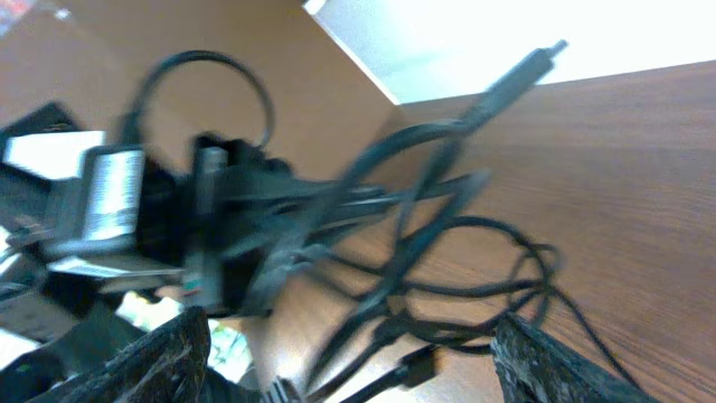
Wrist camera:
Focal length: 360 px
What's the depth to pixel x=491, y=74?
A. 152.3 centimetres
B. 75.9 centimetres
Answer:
B
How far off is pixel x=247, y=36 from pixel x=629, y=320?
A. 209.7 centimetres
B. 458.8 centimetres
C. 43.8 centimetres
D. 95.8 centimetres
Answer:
D
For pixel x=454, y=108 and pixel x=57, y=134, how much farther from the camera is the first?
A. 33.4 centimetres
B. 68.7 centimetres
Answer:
B
